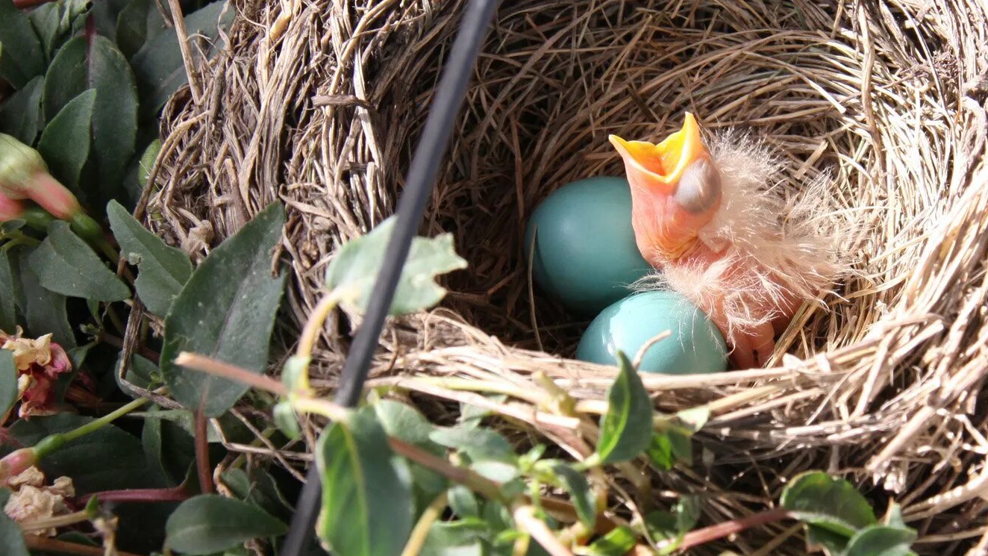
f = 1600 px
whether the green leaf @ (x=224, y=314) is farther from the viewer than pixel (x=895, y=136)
nope
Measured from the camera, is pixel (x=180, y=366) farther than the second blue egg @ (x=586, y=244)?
nope
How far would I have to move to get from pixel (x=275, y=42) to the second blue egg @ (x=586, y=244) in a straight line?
roughly 7.1 centimeters
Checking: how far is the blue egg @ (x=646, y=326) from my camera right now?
roughly 28.7 centimeters
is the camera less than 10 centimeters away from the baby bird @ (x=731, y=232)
nope
